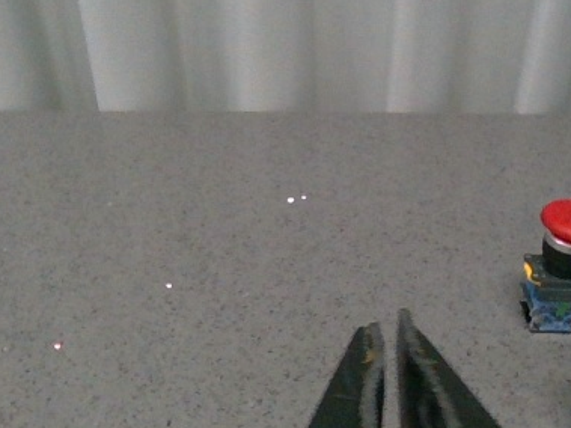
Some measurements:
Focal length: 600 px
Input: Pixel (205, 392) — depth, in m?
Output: 0.326 m.
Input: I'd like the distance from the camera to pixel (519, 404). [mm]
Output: 310 mm.
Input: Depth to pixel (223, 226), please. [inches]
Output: 18.3 in.
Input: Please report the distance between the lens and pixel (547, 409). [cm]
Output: 30.6 cm.
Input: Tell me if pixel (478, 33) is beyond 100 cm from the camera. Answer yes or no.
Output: No.
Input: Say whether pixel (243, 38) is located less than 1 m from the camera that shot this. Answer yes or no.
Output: Yes.
